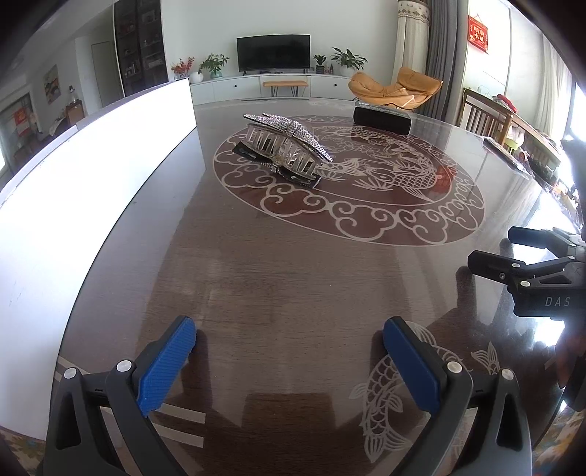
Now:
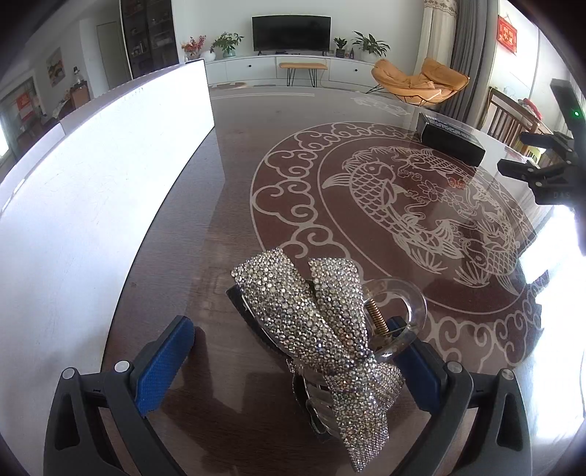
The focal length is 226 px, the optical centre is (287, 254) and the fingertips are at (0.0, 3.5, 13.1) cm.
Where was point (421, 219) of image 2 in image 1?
[331, 158]
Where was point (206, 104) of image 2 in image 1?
[188, 112]
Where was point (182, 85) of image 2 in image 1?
[169, 99]
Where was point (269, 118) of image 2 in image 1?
[238, 119]
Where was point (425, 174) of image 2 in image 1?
[347, 138]
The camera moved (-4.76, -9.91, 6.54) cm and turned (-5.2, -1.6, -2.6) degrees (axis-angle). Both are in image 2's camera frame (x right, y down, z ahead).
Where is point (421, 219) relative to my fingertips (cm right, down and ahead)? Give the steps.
In image 1: (331, 158)
Lens distortion: too large to triangulate
Depth ~ 15.9 cm
Right of the camera ~ 10.9 cm
Down from the camera ~ -2.8 cm
Offset = (right, down, depth) - fingertips = (10.9, -2.8, 15.9) - (0.0, 3.5, 13.1) = (10.9, -6.3, 2.8) cm
Between the fingers? no
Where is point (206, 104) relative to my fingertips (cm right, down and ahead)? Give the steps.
In image 1: (188, 112)
Lens distortion: too large to triangulate
Depth ~ 21.9 cm
Right of the camera ~ -10.0 cm
Down from the camera ~ -18.4 cm
Offset = (right, down, depth) - fingertips = (-10.0, -18.4, 21.9) - (0.0, 3.5, 13.1) = (-10.0, -21.9, 8.8) cm
Between the fingers? no
